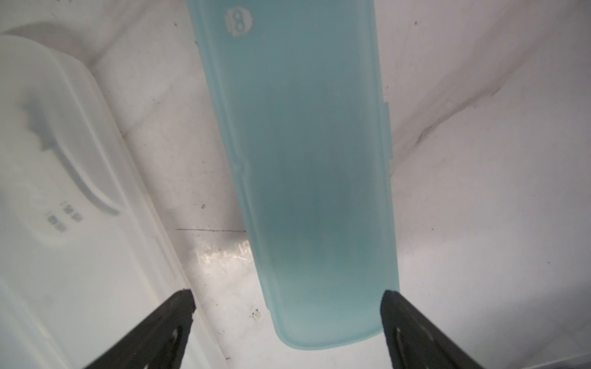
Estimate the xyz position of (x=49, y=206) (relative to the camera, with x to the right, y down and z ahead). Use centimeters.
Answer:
(-13.1, 1.1, 11.2)

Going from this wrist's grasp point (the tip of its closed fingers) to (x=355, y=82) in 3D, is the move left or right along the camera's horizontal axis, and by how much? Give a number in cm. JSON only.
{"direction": "right", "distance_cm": 3.3}

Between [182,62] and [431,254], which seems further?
[431,254]

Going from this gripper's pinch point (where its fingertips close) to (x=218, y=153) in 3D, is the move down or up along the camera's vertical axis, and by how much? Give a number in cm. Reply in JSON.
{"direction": "up", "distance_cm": 6.6}

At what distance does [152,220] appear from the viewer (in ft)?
0.378

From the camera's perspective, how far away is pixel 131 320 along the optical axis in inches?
5.11

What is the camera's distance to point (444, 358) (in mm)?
63

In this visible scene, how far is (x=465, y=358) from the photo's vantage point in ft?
0.203

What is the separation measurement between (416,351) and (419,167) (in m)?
0.082

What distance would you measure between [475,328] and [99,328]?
249 millimetres

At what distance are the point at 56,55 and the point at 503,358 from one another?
0.321 metres

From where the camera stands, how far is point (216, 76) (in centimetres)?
10.2

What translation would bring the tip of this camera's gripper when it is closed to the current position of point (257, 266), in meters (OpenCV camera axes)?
(-0.020, -0.004, 0.031)

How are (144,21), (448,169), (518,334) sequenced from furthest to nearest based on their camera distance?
(518,334) → (448,169) → (144,21)

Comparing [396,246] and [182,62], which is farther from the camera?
[396,246]

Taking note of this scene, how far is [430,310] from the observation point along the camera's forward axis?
138 millimetres

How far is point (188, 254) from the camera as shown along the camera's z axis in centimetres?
12.3

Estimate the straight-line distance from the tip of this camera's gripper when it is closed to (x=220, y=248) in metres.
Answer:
0.052

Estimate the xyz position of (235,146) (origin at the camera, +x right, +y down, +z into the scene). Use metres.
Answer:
(-0.028, -0.018, 0.108)

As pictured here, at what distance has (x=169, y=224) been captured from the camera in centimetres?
11.8

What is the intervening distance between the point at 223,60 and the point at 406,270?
15.4 cm

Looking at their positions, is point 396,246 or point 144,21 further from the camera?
point 396,246

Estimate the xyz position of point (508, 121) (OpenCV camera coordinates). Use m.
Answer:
(0.120, -0.032, 0.113)

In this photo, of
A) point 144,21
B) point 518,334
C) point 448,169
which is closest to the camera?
point 144,21

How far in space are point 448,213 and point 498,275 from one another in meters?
0.058

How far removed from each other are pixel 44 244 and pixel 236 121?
0.128 meters

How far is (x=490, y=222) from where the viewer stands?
126mm
